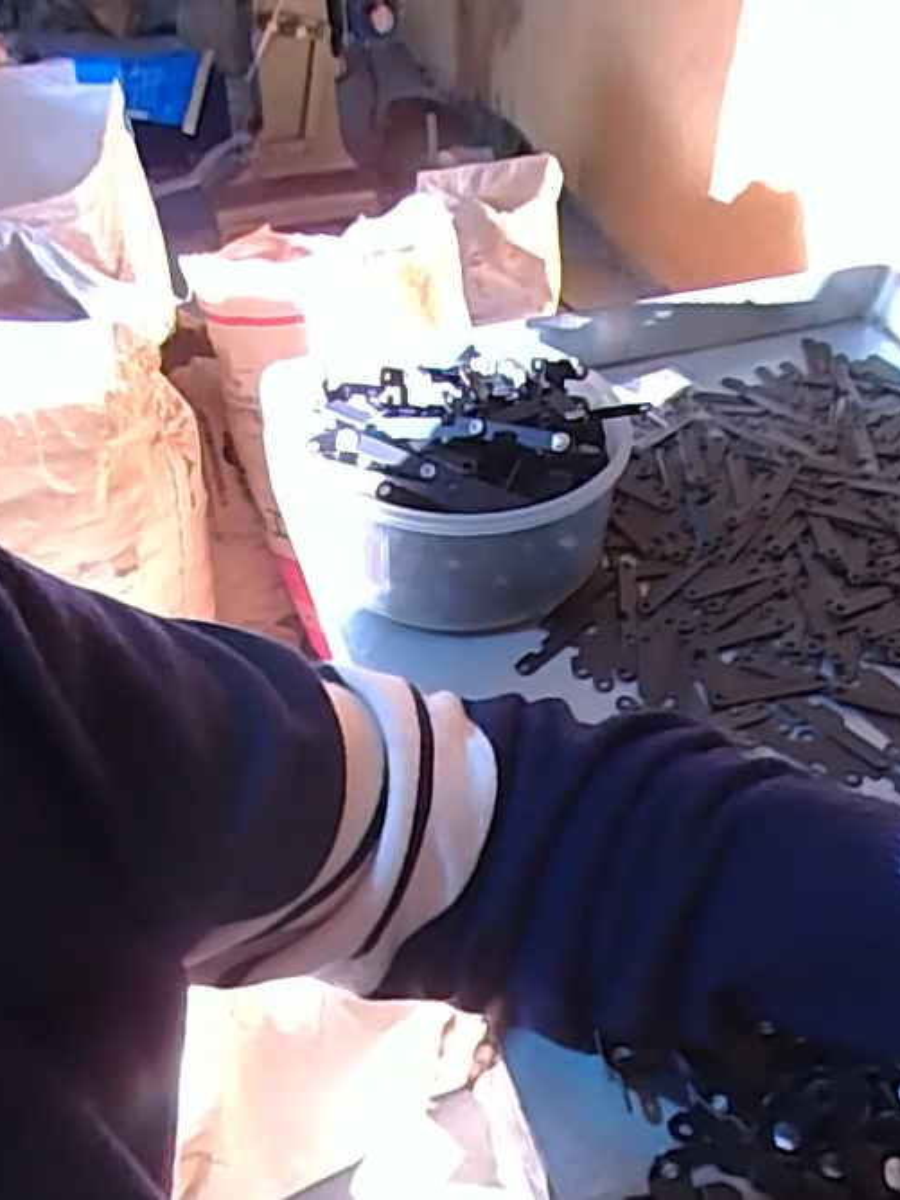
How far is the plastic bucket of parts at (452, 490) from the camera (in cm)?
45.7
